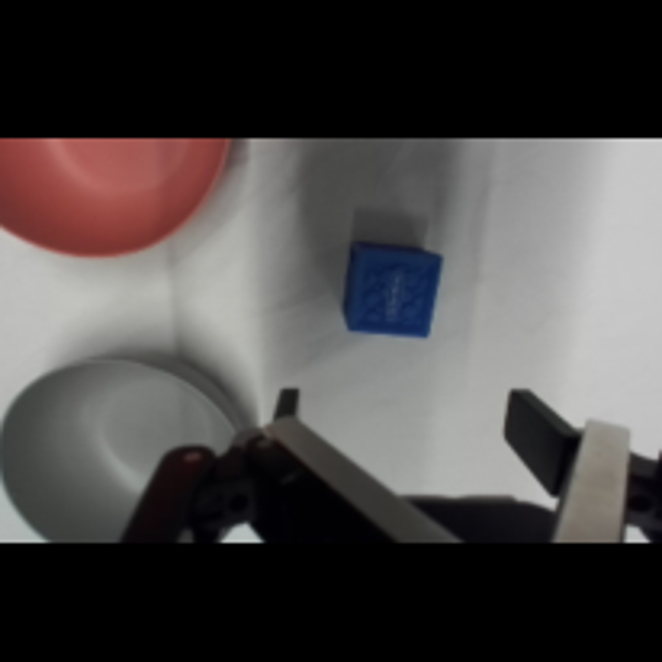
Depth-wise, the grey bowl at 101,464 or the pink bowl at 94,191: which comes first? the pink bowl
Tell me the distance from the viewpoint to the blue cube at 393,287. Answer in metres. 0.252 meters
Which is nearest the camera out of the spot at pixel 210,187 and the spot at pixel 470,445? the spot at pixel 210,187
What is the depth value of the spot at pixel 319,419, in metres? 0.321 meters
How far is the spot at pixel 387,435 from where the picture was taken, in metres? 0.327 meters
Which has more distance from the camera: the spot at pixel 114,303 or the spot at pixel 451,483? the spot at pixel 451,483
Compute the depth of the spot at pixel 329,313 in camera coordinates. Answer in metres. 0.299 meters
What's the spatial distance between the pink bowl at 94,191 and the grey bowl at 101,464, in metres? 0.215 meters
